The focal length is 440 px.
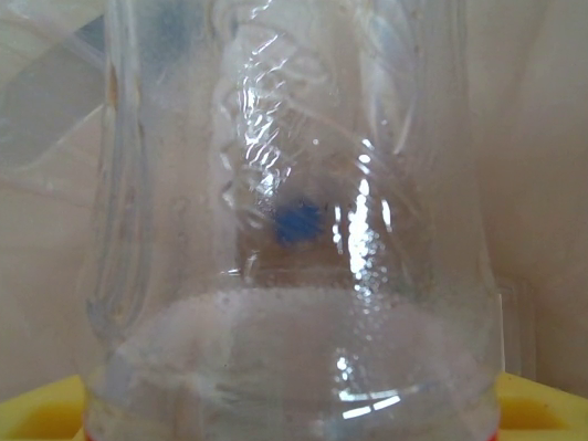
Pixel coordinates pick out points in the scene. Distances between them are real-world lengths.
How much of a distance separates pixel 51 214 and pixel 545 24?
0.589ft

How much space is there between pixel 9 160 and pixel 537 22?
0.17 meters

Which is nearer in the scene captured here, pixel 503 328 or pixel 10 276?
pixel 10 276

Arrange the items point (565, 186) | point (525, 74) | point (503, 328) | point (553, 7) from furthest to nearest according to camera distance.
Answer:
point (503, 328), point (565, 186), point (525, 74), point (553, 7)

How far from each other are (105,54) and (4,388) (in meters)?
0.12

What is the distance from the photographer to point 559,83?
0.447ft

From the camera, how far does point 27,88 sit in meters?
0.14

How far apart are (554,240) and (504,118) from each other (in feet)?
0.21

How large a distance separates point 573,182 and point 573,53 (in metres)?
0.06

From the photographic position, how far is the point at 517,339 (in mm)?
216

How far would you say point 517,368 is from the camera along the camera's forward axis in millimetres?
209

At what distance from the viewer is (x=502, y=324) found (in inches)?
8.61

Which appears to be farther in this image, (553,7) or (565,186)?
(565,186)

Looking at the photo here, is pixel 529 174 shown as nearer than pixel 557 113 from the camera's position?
No

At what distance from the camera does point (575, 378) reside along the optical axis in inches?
8.29

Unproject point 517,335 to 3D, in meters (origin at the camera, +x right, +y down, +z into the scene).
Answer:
(0.111, 0.057, 0.217)

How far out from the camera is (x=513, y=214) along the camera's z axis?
0.20 metres

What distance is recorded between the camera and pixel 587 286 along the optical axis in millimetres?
189

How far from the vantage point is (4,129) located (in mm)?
139

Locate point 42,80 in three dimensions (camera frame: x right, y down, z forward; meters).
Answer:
(-0.083, -0.046, 0.140)

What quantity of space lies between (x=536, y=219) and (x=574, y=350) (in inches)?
2.75

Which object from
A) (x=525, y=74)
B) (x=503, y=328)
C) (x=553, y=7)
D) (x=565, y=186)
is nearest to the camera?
(x=553, y=7)

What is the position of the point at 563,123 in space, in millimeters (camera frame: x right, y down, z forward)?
(91, -33, 147)
